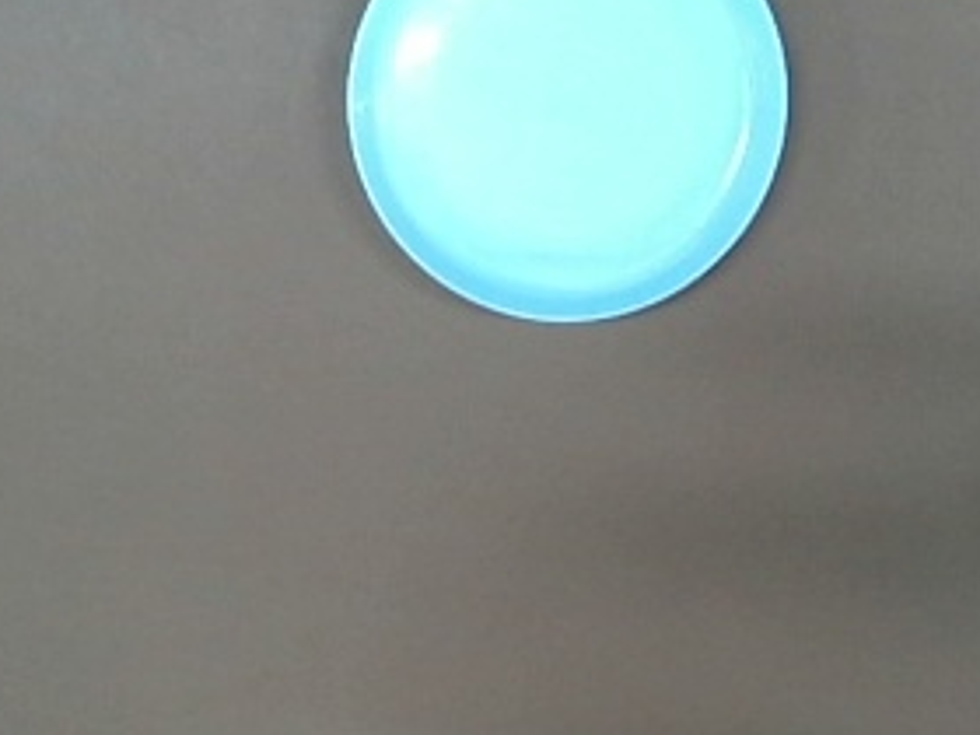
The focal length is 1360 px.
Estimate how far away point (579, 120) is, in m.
0.589
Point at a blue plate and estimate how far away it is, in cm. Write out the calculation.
Location: (565, 99)
Edge pixels: (348, 99), (785, 99)
Apparent size = 785 - 348 = 437 px
True size ≈ 18.6 cm
Depth = focal length * true size / apparent size = 1360 * 18.6 / 437 = 57.9 cm
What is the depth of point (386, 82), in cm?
58.4
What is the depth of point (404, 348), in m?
0.609
